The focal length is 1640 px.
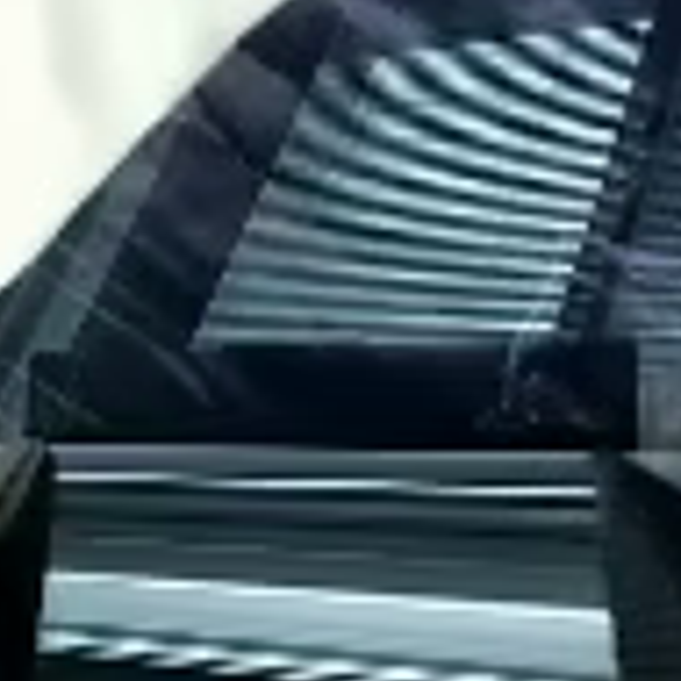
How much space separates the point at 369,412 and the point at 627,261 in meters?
0.071

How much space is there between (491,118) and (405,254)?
1.44 inches

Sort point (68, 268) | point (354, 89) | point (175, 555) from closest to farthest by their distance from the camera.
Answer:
point (354, 89), point (68, 268), point (175, 555)

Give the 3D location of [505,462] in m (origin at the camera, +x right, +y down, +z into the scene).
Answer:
(0.029, 0.021, 0.292)

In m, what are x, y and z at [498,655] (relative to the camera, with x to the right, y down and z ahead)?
(0.033, 0.066, 0.351)

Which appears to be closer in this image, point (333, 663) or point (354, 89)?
point (354, 89)

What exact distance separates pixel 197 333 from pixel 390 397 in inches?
1.41

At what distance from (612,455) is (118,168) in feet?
0.313

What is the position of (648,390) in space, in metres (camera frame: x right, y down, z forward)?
(0.048, 0.008, 0.260)

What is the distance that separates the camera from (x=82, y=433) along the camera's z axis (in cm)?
33.4

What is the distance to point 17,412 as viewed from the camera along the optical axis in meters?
0.334

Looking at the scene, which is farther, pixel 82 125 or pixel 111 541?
pixel 111 541

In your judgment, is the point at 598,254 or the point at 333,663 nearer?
the point at 598,254

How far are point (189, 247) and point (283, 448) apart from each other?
5.9 cm

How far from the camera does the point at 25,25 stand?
0.234 m

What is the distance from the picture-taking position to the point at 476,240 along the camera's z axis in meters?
0.243

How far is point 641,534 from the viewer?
6.01 inches

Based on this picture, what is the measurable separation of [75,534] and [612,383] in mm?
152

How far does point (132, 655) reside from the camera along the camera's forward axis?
41.0 cm

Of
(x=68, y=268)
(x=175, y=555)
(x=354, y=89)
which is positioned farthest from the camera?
(x=175, y=555)

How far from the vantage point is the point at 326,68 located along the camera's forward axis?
0.222 m

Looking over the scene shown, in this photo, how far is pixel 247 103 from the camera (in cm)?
23.3

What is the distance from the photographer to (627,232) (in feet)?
0.757
